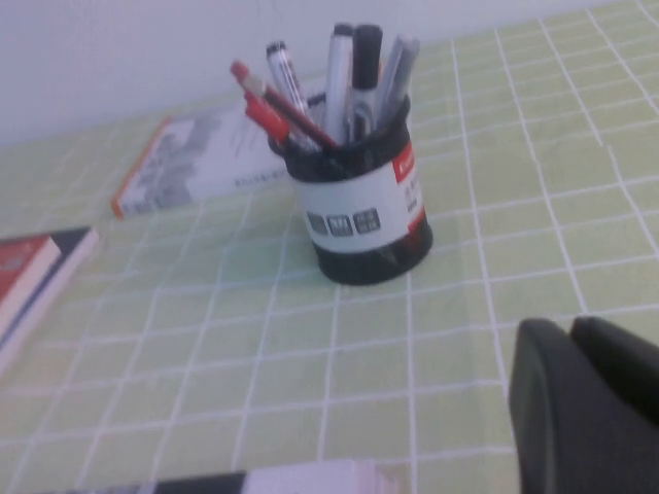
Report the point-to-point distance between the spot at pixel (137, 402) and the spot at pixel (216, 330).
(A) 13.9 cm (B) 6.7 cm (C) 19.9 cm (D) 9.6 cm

B

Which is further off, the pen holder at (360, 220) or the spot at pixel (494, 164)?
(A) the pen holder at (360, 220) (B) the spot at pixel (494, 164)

B

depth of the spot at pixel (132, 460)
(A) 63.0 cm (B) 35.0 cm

B

